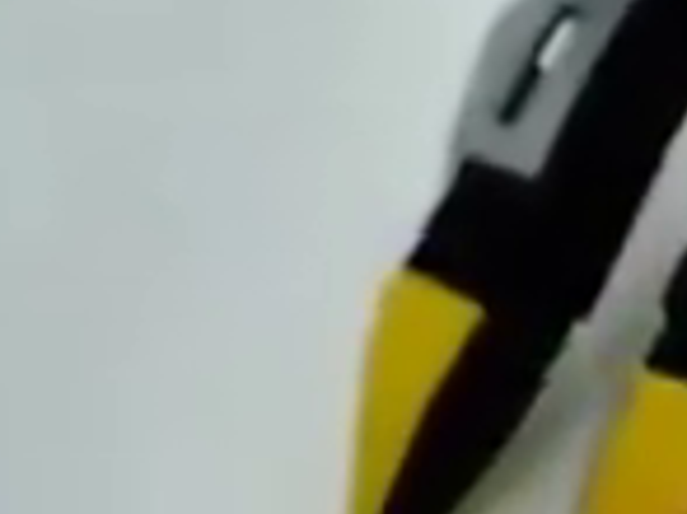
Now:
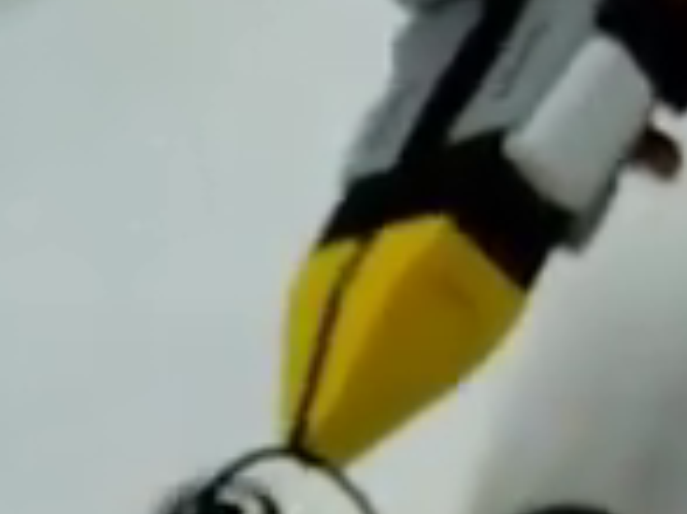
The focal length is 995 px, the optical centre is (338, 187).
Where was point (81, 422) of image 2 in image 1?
[63, 434]
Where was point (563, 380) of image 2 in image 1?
out of view
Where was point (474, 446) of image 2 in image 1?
out of view
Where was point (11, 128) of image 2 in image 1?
out of view
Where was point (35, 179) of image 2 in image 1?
out of view
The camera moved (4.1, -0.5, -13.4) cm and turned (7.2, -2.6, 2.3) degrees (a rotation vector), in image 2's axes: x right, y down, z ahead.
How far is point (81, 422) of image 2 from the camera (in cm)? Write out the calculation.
Match in image 1: (63, 434)
Lens distortion: too large to triangulate
Estimated depth ≈ 30.9 cm
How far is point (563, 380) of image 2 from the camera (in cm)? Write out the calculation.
Match in image 1: out of view, so can't triangulate
Estimated depth ≈ 31.7 cm
